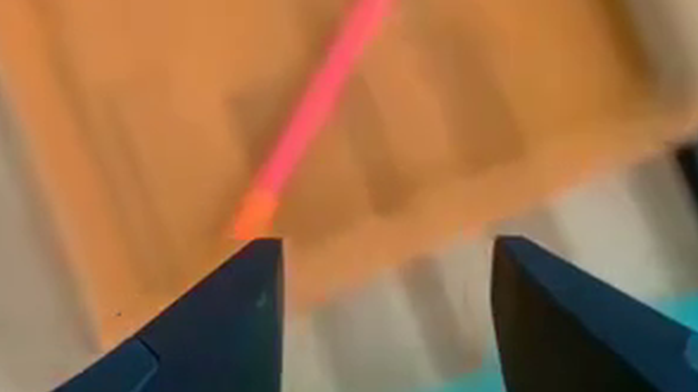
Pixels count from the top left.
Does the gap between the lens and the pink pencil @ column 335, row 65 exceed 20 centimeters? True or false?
True
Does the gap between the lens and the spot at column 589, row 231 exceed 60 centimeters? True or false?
False
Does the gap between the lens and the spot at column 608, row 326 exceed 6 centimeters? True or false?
True
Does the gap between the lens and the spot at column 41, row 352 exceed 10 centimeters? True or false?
True
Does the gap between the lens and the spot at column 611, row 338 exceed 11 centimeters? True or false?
False
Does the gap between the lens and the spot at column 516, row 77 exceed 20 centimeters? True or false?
True
